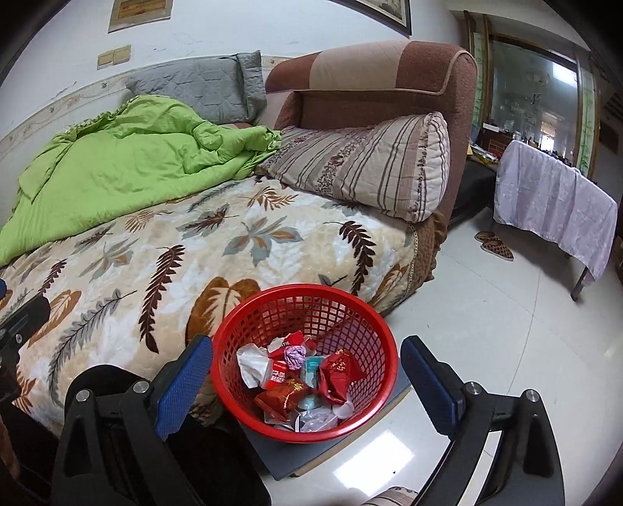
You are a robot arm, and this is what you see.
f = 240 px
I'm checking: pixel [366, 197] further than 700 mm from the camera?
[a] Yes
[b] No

[b]

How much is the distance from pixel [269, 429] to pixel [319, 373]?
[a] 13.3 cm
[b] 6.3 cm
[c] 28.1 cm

[a]

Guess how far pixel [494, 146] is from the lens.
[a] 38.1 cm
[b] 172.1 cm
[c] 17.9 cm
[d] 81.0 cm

[b]

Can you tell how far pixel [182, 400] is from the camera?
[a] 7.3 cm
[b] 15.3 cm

[a]

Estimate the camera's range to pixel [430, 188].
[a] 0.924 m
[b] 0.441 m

[b]

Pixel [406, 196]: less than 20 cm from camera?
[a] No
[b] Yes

[a]

